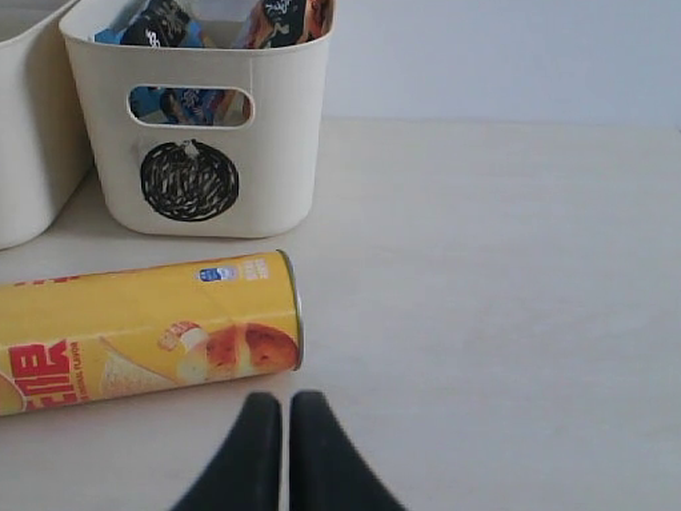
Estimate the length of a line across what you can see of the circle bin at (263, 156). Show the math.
Real size ≈ 15.7 cm
Edges: (81, 103), (321, 103)
Size in pixels = 321 − 81 = 240 px
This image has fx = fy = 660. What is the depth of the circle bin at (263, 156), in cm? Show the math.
Distance from the camera = focal length × real size ÷ size in pixels = 660 × 15.7 ÷ 240 = 43.2 cm
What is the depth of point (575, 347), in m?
0.40
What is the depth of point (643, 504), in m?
0.31
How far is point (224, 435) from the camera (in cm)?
33.6
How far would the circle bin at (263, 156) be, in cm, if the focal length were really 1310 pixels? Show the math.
Distance from the camera = focal length × real size ÷ size in pixels = 1310 × 15.7 ÷ 240 = 85.7 cm
